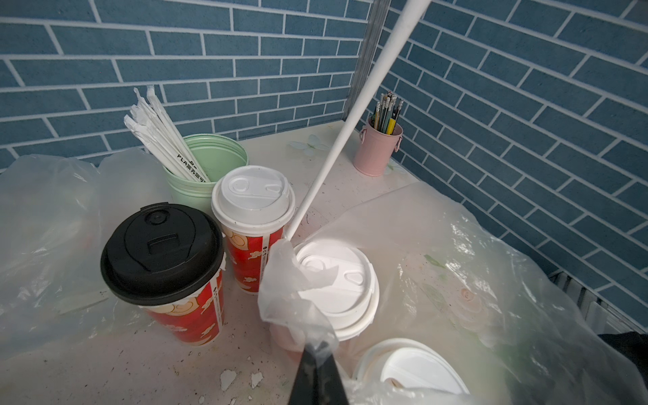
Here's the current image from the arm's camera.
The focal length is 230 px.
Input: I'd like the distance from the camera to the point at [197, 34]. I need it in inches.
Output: Roughly 17.2 in
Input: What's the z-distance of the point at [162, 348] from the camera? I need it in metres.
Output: Roughly 0.288 m
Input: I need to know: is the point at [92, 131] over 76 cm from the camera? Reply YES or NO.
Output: NO
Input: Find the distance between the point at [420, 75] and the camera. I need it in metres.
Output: Roughly 0.623 m
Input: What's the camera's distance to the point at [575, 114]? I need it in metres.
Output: Roughly 0.434 m
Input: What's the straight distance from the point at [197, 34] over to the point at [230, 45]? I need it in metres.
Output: Roughly 0.067 m
